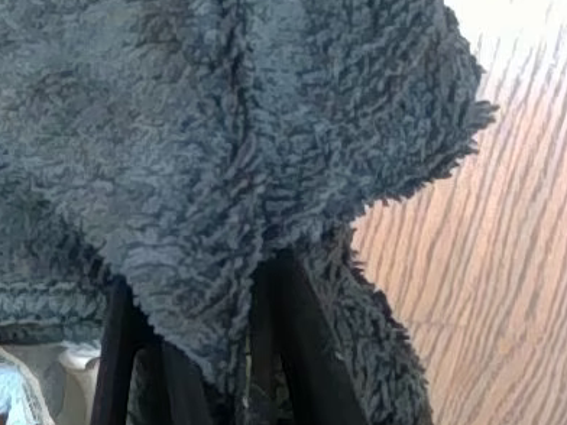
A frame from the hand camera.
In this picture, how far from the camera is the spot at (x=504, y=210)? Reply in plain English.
0.51m from the camera.

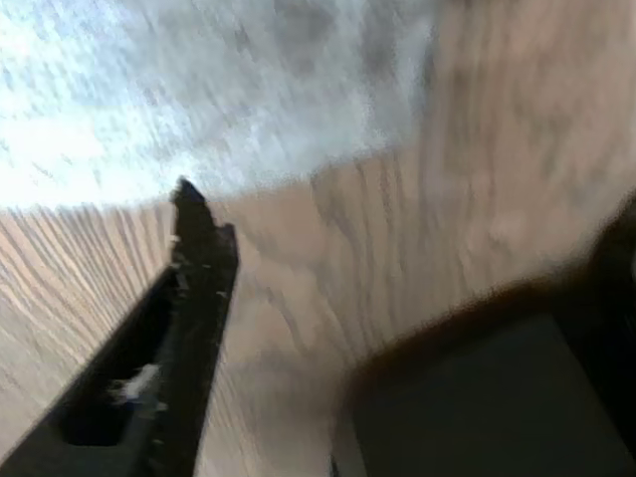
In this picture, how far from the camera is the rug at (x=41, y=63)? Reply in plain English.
0.23m from the camera.

